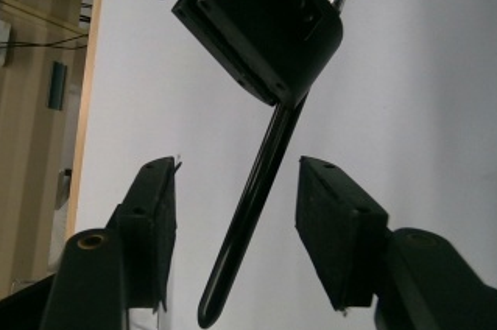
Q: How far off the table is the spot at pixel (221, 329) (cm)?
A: It's 0.0 centimetres up.
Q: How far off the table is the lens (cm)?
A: The camera is at 17.0 centimetres.
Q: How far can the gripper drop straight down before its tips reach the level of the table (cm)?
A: I'd estimate 9.0 centimetres.
